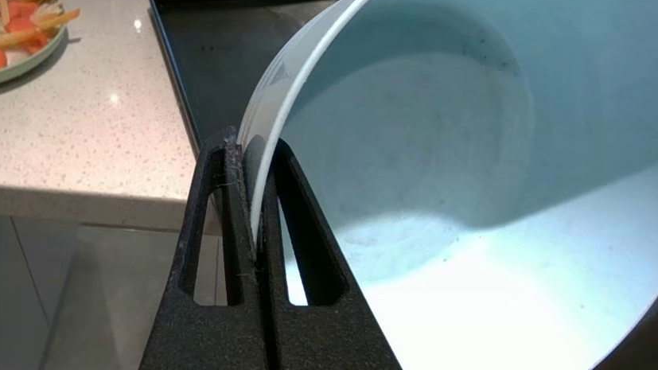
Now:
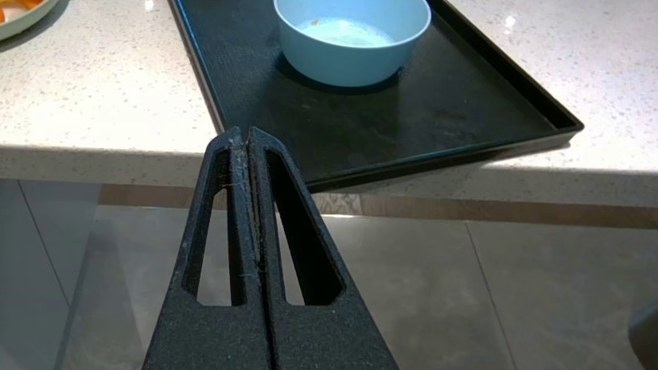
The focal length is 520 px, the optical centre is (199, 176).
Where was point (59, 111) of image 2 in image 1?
[56, 154]
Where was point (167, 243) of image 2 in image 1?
[148, 266]
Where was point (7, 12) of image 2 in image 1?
[9, 56]
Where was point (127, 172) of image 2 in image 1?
[118, 214]
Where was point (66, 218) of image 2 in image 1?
[51, 240]
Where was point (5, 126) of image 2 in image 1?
[6, 166]
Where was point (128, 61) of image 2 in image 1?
[122, 107]
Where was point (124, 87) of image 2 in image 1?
[117, 132]
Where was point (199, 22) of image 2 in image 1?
[189, 72]
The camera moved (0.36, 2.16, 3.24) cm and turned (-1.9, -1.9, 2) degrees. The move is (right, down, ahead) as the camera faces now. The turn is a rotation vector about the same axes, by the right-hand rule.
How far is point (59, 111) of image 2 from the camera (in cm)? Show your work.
Same point in image 1: (56, 154)
Lens distortion: small
Without the rotation = (56, 154) rotated by (1.9, 1.9, -2) degrees = (73, 142)
Disparity in y = 142 − 111 = 31 px
Pixels from centre = 142 − 176 = -34 px
Depth = (focal length × move down − pixels from centre × move ahead) ÷ disparity = (520 × 2.16 − (-34) × 3.24) ÷ 31 = (1123.2 − (-110.16)) ÷ 31 = 1233.36 ÷ 31 = 39.8 cm
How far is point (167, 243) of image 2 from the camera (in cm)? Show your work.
Same point in image 1: (148, 266)
Lens distortion: small
Without the rotation = (148, 266) rotated by (1.9, 1.9, -2) degrees = (168, 250)
Disparity in y = 250 − 243 = 7 px, too small to triangulate
Depth by eye ≈ 129.8 cm
